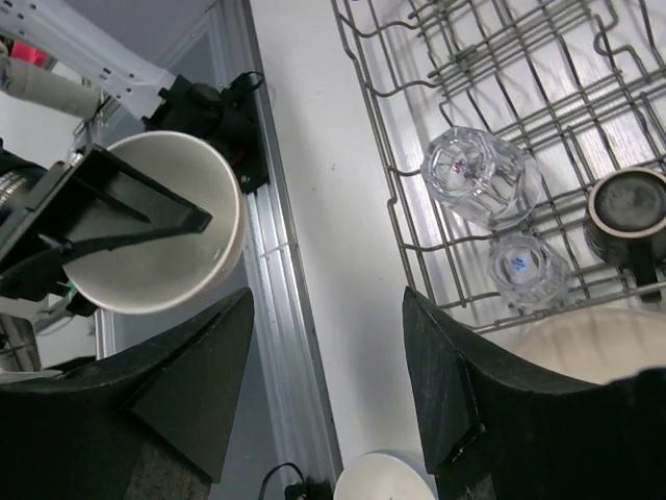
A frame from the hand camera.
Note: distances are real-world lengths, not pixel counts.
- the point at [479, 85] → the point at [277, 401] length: 18 inches
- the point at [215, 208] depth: 11 inches
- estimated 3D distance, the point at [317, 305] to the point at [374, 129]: 9 inches
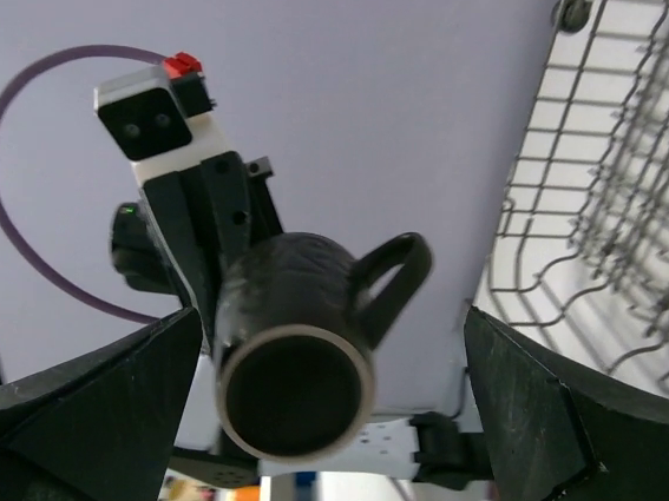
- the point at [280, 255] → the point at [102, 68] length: 22 inches
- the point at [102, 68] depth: 24 inches
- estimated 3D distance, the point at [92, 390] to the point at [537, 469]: 3 inches
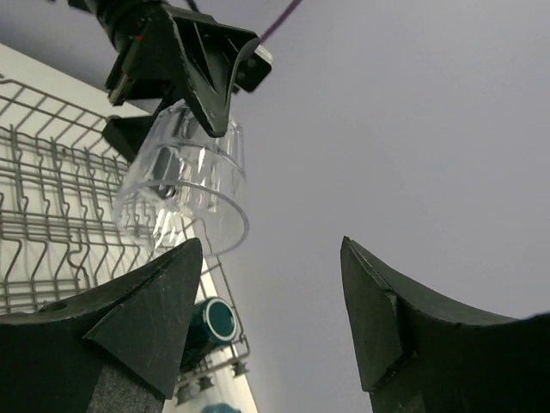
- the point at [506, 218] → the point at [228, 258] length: 20 inches
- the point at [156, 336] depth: 4 inches
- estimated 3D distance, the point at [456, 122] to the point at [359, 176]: 7 inches
